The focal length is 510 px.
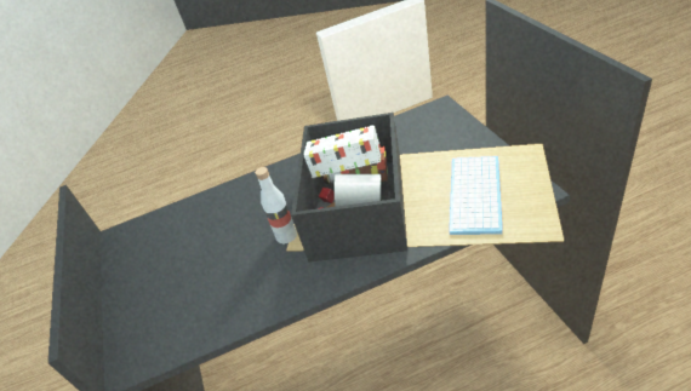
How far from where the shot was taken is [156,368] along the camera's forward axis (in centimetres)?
117.0

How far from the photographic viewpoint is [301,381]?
197.3cm

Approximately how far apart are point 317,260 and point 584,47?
2.861 feet

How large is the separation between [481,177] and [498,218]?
0.169 m

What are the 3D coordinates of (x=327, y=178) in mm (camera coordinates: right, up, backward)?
(-52, 48, -1515)

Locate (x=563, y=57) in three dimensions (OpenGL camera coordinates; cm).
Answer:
(58.5, 36.9, -141.4)

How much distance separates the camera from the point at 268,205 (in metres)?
1.311

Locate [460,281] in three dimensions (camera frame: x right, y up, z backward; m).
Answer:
(0.494, -0.372, -2.196)

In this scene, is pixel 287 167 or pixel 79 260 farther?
pixel 287 167

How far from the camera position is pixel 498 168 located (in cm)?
144.3

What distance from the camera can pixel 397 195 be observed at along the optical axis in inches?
47.32

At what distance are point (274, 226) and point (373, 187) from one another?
28.7cm

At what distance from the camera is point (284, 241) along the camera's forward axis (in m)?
1.395

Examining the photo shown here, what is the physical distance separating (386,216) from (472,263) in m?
1.168

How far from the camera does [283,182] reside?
1.615 meters

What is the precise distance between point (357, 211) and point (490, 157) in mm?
492

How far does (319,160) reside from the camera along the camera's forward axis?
1358 millimetres

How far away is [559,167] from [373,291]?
3.200 feet

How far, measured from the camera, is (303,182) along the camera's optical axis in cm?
135.6
